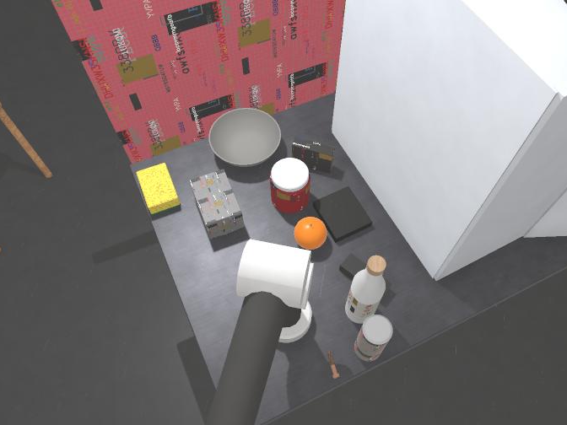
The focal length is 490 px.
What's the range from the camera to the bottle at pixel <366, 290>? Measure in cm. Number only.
84.0
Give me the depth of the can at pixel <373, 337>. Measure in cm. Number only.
82.6
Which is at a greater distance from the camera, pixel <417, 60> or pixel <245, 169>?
pixel <245, 169>
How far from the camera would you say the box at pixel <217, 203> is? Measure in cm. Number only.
103.8
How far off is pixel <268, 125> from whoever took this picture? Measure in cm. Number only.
118.8
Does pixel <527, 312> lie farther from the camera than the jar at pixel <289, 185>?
yes
